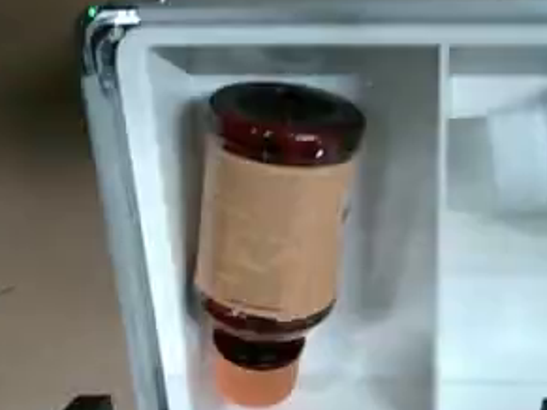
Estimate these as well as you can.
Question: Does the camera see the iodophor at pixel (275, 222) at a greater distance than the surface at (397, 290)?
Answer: nope

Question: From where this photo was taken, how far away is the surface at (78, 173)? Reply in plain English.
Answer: Close to 34.7 centimeters.

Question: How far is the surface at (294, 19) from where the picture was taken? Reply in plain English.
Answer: 18.2 centimeters or so.

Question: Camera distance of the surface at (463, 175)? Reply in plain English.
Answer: Close to 20.5 centimeters.

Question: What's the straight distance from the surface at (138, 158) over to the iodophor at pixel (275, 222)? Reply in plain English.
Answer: Straight line: 4.3 centimeters.

